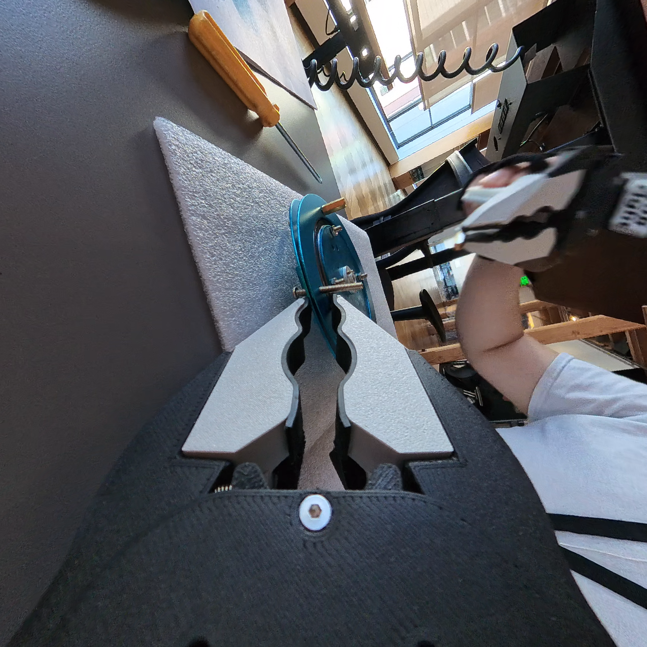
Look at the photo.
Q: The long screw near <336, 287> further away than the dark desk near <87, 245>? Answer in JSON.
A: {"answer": true}
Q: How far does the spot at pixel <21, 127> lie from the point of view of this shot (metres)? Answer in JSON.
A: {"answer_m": 0.079}
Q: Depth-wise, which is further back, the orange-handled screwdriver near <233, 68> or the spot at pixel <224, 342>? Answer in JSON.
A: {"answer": "orange-handled screwdriver near <233, 68>"}
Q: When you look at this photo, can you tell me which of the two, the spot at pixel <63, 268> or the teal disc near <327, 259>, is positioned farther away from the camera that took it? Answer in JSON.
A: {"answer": "teal disc near <327, 259>"}
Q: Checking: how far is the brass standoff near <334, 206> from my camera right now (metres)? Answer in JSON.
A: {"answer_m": 0.179}
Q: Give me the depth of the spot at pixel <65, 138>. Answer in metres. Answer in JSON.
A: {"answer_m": 0.088}
